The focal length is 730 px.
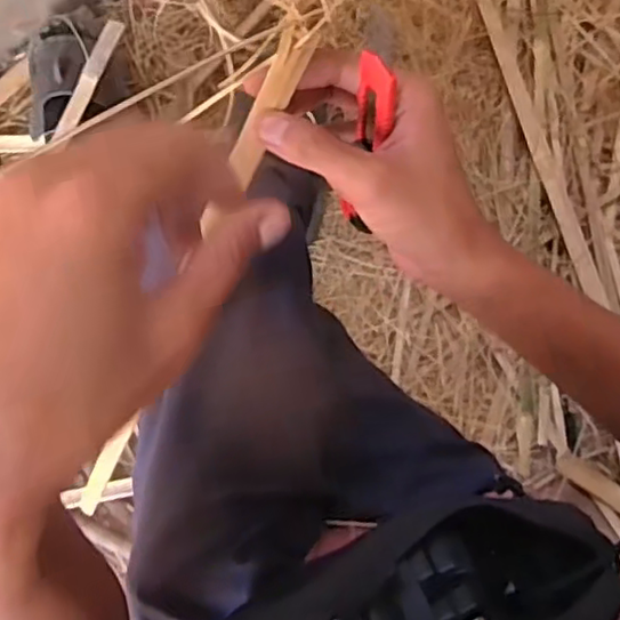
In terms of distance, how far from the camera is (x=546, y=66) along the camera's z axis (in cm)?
103.0

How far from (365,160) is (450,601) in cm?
26.5

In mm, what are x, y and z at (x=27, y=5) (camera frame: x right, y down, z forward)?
(-407, -439, 1005)

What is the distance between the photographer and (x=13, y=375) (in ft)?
0.69

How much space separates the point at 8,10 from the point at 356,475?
83.0 centimetres

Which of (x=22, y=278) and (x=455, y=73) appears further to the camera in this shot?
(x=455, y=73)

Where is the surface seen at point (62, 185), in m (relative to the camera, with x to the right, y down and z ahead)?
(-0.073, -0.037, 0.211)

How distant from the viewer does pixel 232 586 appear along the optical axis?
0.54 meters

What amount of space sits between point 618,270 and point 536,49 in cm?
33.1

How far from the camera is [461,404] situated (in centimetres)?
97.5

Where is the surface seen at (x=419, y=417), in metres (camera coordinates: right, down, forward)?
(0.093, 0.090, 0.644)

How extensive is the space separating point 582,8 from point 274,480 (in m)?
0.88

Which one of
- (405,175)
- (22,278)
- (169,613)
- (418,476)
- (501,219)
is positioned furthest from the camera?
(501,219)

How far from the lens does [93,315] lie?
21.7 centimetres

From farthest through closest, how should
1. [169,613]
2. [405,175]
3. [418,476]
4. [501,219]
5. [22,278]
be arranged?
[501,219] > [418,476] > [169,613] > [405,175] > [22,278]

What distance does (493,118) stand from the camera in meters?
1.02

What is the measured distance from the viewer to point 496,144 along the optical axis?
1010 mm

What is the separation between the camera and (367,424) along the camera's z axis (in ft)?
1.87

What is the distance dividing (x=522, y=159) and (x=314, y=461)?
0.62 meters

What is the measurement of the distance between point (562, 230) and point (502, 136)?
0.15 meters

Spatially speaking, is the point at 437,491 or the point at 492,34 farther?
the point at 492,34

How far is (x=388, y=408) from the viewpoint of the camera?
61.0 centimetres

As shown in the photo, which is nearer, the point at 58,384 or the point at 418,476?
the point at 58,384
